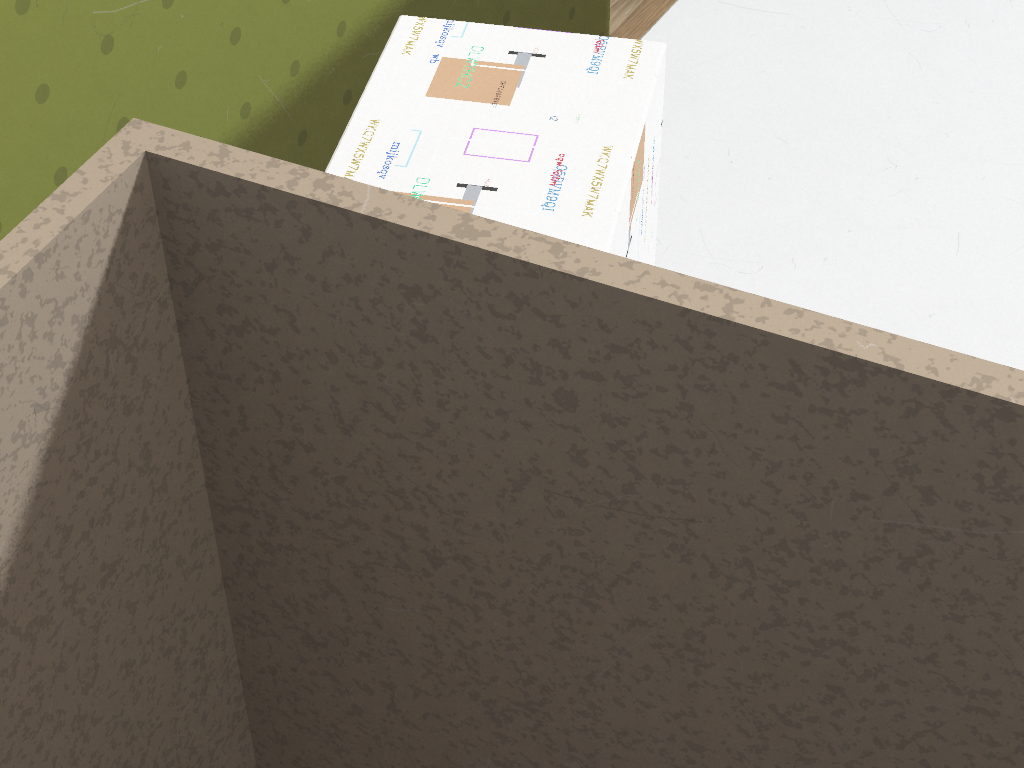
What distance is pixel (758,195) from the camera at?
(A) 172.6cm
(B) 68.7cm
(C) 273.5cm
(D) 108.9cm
B
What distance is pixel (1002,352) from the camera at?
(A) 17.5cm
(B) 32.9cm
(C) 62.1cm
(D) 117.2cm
C
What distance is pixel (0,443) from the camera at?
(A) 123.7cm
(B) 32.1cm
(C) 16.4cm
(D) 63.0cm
B
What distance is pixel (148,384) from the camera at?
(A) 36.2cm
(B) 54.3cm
A
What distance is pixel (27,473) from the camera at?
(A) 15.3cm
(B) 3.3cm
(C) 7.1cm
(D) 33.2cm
D
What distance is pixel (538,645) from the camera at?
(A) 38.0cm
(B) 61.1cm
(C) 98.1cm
A
